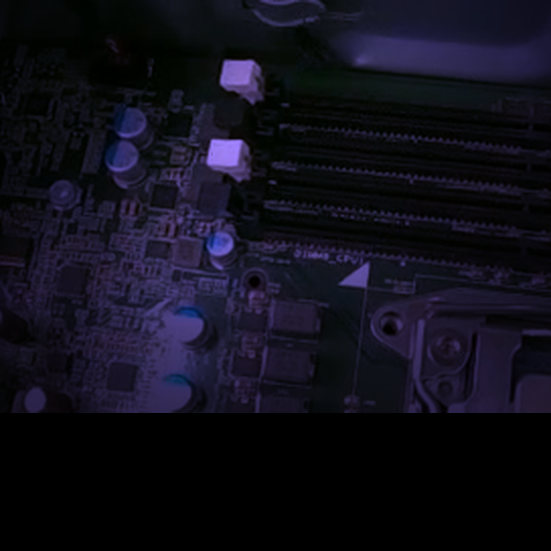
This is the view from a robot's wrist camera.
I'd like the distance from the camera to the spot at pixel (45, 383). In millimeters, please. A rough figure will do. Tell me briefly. I'd say 182 mm.
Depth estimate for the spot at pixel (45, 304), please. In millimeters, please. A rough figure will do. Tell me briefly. Roughly 189 mm from the viewpoint.
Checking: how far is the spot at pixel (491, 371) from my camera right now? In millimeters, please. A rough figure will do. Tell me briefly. The spot at pixel (491, 371) sits about 167 mm away.
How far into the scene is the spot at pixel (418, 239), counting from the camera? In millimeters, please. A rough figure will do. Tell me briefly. Roughly 185 mm.
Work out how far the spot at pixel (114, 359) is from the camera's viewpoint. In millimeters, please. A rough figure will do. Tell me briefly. 183 mm.
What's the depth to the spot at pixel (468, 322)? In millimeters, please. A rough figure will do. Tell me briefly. Depth: 174 mm.
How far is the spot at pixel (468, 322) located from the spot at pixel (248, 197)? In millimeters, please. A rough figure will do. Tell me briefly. Roughly 56 mm in a straight line.
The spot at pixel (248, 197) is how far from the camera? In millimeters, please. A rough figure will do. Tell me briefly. Looks like 179 mm.
